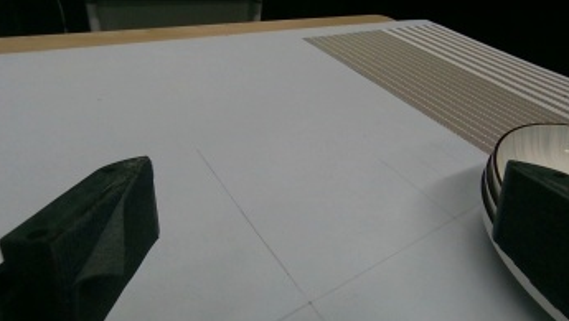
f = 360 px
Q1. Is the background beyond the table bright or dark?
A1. The background beyond the table is mostly dark.

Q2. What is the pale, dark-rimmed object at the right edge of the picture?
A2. It is round dishware, such as a bowl or plate, with a dark rim.

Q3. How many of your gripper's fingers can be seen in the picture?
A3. Two of my gripper's fingers can be seen.

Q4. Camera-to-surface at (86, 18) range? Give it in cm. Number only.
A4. 144.6

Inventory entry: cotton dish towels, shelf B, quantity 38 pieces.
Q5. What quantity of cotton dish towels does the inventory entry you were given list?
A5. The entry lists 38 pieces.

